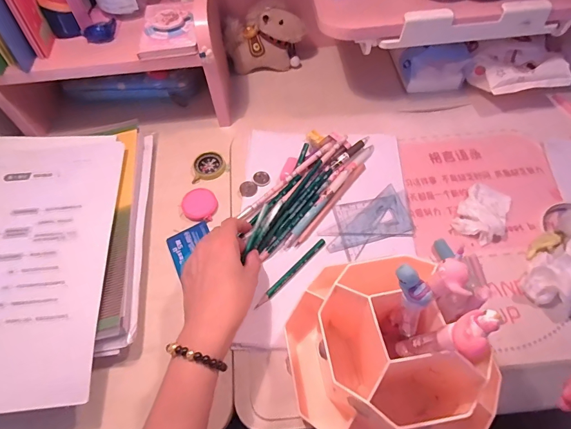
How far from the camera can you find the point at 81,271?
37.5cm

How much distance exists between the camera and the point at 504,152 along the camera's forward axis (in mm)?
509

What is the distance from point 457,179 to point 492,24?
0.639ft

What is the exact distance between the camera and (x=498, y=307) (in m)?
0.399

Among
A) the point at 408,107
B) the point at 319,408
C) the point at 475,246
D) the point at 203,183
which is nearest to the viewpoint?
the point at 319,408

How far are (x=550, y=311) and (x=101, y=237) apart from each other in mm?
490

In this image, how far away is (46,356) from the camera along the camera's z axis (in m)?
0.340

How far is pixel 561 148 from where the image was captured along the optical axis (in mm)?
506

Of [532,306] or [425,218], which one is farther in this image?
[425,218]

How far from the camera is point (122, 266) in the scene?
15.53 inches

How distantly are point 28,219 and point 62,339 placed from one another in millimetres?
152

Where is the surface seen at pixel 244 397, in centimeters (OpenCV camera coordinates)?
(-4.1, 18.0, 36.4)

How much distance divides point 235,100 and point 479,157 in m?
0.374

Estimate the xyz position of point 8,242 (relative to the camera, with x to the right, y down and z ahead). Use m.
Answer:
(-0.305, 0.030, 0.390)

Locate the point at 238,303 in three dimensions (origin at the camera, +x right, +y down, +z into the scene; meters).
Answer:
(-0.043, 0.081, 0.333)

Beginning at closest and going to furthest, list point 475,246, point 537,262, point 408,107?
1. point 537,262
2. point 475,246
3. point 408,107

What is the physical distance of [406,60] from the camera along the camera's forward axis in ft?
1.813

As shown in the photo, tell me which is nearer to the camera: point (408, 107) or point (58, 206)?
point (58, 206)

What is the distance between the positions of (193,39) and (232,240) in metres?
0.260

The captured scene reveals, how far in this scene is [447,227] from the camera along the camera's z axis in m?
0.451

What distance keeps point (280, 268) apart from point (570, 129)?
0.469 m

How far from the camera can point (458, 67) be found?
54.9cm

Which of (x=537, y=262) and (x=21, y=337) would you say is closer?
(x=21, y=337)
